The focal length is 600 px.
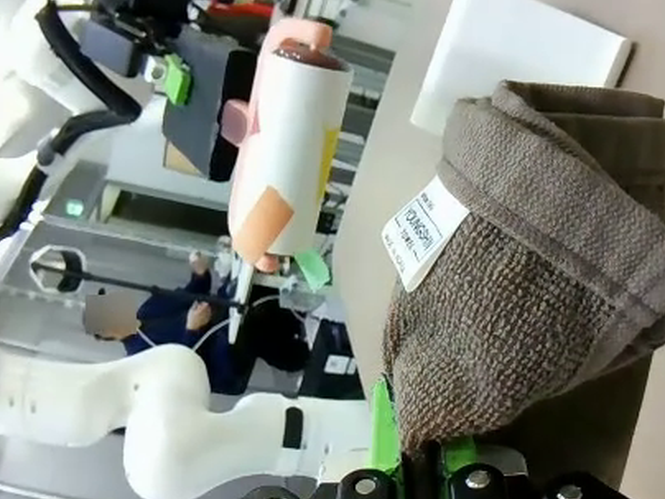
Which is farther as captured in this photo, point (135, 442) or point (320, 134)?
point (135, 442)

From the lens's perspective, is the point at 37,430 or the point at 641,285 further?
the point at 37,430

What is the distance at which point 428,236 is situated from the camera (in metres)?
0.12

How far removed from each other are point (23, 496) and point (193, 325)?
1.85 m

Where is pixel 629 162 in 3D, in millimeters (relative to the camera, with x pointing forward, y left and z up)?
(127, -69, 20)

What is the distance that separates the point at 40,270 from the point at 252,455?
1757 millimetres

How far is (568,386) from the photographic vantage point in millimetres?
109

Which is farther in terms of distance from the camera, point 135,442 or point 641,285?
point 135,442

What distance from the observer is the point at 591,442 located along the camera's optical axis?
0.428 feet

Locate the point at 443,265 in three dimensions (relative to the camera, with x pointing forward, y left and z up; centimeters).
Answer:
(11.8, -2.2, -0.3)

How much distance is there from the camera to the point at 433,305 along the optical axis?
11.9cm

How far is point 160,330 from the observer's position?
265.0 cm

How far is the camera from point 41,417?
623mm

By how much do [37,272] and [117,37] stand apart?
201.6 centimetres

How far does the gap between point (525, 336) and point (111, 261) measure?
4995mm

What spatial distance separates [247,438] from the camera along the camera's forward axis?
0.73 m

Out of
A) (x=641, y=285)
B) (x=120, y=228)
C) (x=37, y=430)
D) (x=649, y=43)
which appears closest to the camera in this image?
(x=641, y=285)

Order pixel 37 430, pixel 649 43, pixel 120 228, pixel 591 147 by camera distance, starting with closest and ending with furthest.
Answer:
pixel 591 147, pixel 649 43, pixel 37 430, pixel 120 228

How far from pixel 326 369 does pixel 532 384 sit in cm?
206.9

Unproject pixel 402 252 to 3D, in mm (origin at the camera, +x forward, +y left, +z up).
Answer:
(131, -15, -1)

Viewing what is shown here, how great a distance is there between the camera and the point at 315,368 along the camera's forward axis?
223.4 centimetres

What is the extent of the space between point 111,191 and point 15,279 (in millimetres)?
1460

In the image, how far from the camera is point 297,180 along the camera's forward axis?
0.998 feet
